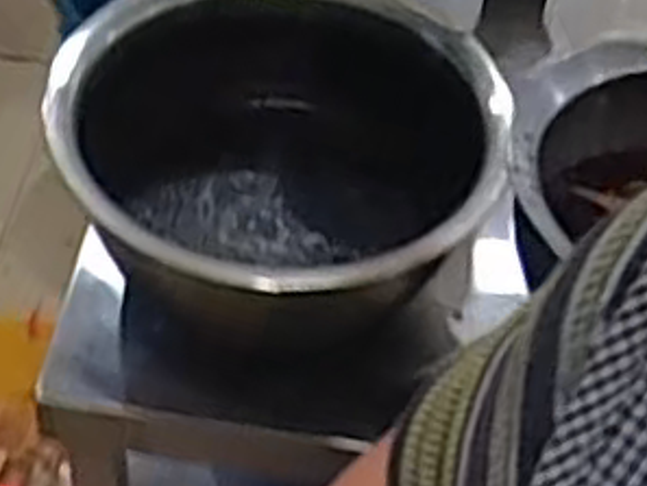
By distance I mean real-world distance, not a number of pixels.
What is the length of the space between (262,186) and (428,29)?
0.16 metres

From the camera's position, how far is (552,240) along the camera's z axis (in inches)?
31.94

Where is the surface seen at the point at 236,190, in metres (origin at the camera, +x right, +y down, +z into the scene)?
(-0.064, -0.038, 0.946)

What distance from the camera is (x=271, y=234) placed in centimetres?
92.3

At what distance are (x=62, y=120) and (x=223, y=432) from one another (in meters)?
0.23

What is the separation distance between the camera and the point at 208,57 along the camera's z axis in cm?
96.7

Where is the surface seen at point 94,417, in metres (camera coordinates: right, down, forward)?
(-0.156, 0.119, 0.871)

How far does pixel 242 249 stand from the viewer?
0.91 metres

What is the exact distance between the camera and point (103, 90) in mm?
949

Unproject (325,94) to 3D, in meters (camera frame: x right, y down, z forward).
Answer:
(0.001, -0.112, 0.990)

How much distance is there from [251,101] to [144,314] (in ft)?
0.61

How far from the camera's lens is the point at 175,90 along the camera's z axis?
0.97 m

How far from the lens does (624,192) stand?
951mm

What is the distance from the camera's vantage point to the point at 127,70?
0.96 m

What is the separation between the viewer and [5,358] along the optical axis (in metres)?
1.49
